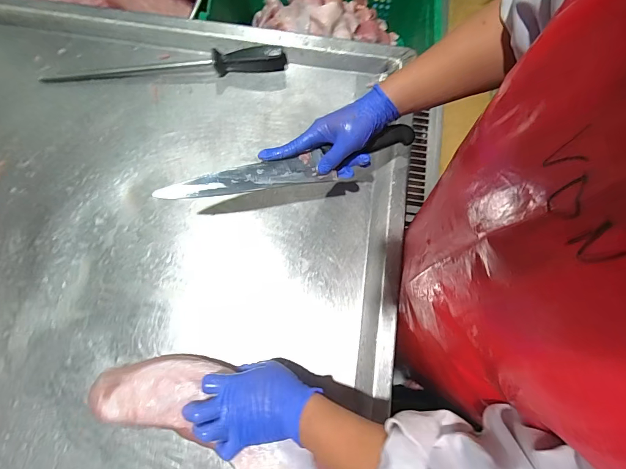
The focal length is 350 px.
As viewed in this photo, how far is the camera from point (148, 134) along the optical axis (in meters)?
0.593

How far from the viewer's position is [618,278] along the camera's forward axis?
16.2 cm

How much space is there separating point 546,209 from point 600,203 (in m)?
0.026

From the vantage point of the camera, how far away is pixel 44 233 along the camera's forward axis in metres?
0.553

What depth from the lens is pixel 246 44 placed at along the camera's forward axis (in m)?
0.600

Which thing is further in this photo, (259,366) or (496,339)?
(259,366)

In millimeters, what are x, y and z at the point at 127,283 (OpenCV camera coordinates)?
(-286, 75, 541)

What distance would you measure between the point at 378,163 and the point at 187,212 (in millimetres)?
320

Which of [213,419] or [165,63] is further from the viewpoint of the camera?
[165,63]

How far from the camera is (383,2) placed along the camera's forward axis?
94.6 cm

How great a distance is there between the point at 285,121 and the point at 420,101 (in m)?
0.242

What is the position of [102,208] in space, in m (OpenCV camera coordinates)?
(-0.339, -0.042, 0.564)

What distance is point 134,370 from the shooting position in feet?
1.512

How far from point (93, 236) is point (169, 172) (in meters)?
0.155

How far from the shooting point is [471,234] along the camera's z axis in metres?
0.259

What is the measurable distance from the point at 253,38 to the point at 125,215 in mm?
371

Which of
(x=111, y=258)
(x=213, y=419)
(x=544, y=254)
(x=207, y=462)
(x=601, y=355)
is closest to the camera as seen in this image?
(x=601, y=355)

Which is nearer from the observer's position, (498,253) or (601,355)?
(601,355)

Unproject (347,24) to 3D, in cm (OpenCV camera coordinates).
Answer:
(9.3, -56.3, 94.0)

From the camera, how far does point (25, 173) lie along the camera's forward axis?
569 millimetres

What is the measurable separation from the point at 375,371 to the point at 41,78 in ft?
2.388

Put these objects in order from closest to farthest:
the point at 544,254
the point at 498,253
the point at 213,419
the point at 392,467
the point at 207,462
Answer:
the point at 544,254
the point at 498,253
the point at 392,467
the point at 213,419
the point at 207,462

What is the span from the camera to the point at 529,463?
241 millimetres
